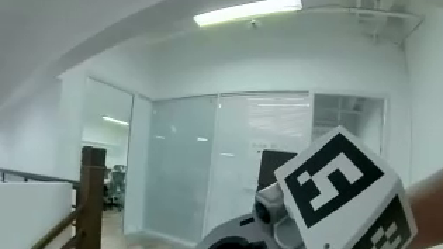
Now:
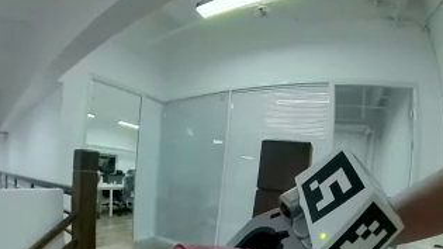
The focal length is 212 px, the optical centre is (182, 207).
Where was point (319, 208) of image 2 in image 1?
moved
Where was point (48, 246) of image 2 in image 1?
[57, 238]
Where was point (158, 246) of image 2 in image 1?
[147, 239]
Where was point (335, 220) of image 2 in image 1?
moved
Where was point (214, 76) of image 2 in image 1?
[204, 79]
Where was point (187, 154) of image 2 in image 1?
[176, 151]
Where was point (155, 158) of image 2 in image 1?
[144, 154]
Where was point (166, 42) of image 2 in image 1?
[158, 43]
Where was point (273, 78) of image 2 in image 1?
[259, 84]
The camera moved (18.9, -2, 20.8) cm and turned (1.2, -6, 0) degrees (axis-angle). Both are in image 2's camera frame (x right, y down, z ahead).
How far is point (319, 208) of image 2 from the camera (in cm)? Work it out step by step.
Same point in image 1: it moved, so can't triangulate
Estimated depth ≈ 16.4 cm
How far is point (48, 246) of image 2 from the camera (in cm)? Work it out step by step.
Same point in image 1: (57, 238)
Lens distortion: too large to triangulate
Estimated depth ≈ 149.6 cm
